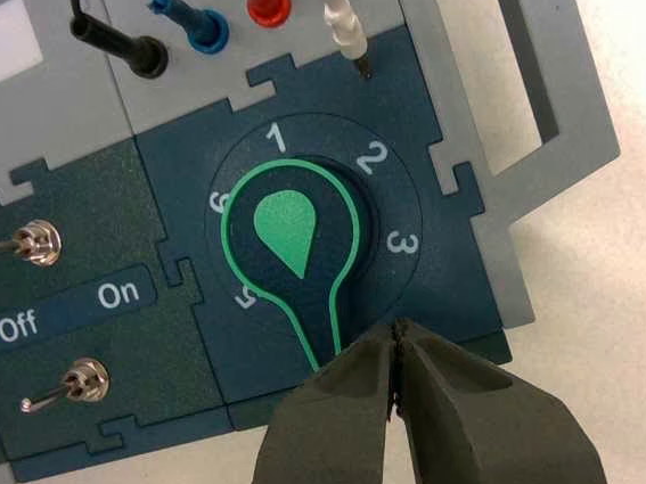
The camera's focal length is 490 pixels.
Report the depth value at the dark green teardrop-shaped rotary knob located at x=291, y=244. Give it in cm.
14.2 cm
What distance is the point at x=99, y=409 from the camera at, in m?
0.190 m
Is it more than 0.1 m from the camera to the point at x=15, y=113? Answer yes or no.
yes
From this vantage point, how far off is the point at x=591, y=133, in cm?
13.7 cm
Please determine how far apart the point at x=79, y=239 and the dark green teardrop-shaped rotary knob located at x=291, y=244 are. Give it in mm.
91 mm
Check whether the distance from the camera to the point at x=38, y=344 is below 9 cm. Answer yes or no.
no
